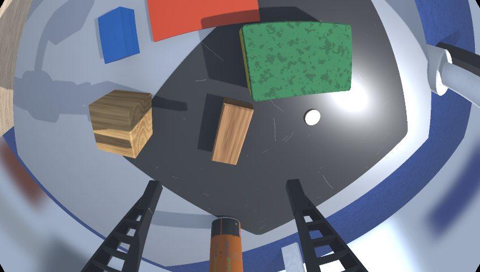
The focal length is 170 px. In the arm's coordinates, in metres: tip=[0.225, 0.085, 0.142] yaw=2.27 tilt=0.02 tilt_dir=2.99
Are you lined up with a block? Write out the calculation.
Block: at (231, 131)
Spot straight below the gripper: (224, 133)
Gap right in the picture: about 0.006 m
Gap up in the picture: about 0.003 m
Picture right, in the arm's axes = (cos(yaw), sin(yaw)) = (cos(2.27), sin(2.27)) = (-0.644, 0.765)
Picture up, in the arm's axes = (-sin(yaw), cos(yaw)) = (-0.765, -0.644)
Move = gap right * picture right + gap up * picture up = 0.006 * (-0.644, 0.765) + 0.003 * (-0.765, -0.644) = (-0.006, 0.003) m
Target = tip + move = (0.225, 0.085) + (-0.006, 0.003) = (0.219, 0.088) m
Length of the move = sqrt((-0.006)^2 + 0.003^2) = 0.007 m
Lined up (within 0.02 m)? 0.007 < 0.02, so yes
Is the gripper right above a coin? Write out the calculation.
Coin: at (312, 117)
Spot straight below the gripper: (224, 133)
Gap right in the picture: about 0.098 m
Gap up in the picture: about 0.009 m
Picture right, in the arm's axes = (cos(yaw), sin(yaw)) = (cos(2.27), sin(2.27)) = (-0.644, 0.765)
Picture up, in the arm's axes = (-sin(yaw), cos(yaw)) = (-0.765, -0.644)
Move = gap right * picture right + gap up * picture up = 0.098 * (-0.644, 0.765) + 0.009 * (-0.765, -0.644) = (-0.070, 0.069) m
Target = tip + move = (0.225, 0.085) + (-0.070, 0.069) = (0.155, 0.154) m
Length of the move = sqrt((-0.070)^2 + 0.069^2) = 0.098 m
Lined up (within 0.02 m)? 0.098 >= 0.02, so no
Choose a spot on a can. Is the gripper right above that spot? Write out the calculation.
Can: at (226, 246)
Spot straight below the gripper: (224, 133)
Gap right in the picture: about -0.010 m
Gap up in the picture: about -0.175 m
Picture right, in the arm's axes = (cos(yaw), sin(yaw)) = (cos(2.27), sin(2.27)) = (-0.644, 0.765)
Picture up, in the arm's axes = (-sin(yaw), cos(yaw)) = (-0.765, -0.644)
Move = gap right * picture right + gap up * picture up = -0.010 * (-0.644, 0.765) + (-0.175) * (-0.765, -0.644) = (0.140, 0.105) m
Target = tip + move = (0.225, 0.085) + (0.140, 0.105) = (0.365, 0.190) m
Length of the move = sqrt(0.140^2 + 0.105^2) = 0.175 m
Lined up (within 0.02 m)? 0.175 >= 0.02, so no
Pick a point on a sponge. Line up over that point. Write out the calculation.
Sponge: at (296, 58)
Spot straight below the gripper: (224, 133)
Gap right in the picture: about 0.057 m
Gap up in the picture: about 0.075 m
Picture right, in the arm's axes = (cos(yaw), sin(yaw)) = (cos(2.27), sin(2.27)) = (-0.644, 0.765)
Picture up, in the arm's axes = (-sin(yaw), cos(yaw)) = (-0.765, -0.644)
Move = gap right * picture right + gap up * picture up = 0.057 * (-0.644, 0.765) + 0.075 * (-0.765, -0.644) = (-0.094, -0.005) m
Target = tip + move = (0.225, 0.085) + (-0.094, -0.005) = (0.131, 0.080) m
Length of the move = sqrt((-0.094)^2 + (-0.005)^2) = 0.094 m
Already lined up (within 0.02 m)? 0.094 >= 0.02, so no
